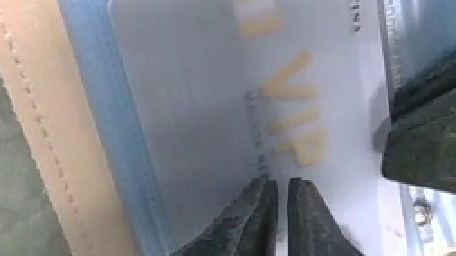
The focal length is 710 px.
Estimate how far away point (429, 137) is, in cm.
14.5
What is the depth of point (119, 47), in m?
0.135
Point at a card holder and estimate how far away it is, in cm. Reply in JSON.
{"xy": [173, 22], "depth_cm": 13.7}
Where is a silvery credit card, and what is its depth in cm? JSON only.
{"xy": [249, 53], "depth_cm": 14.4}
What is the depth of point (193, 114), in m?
0.145
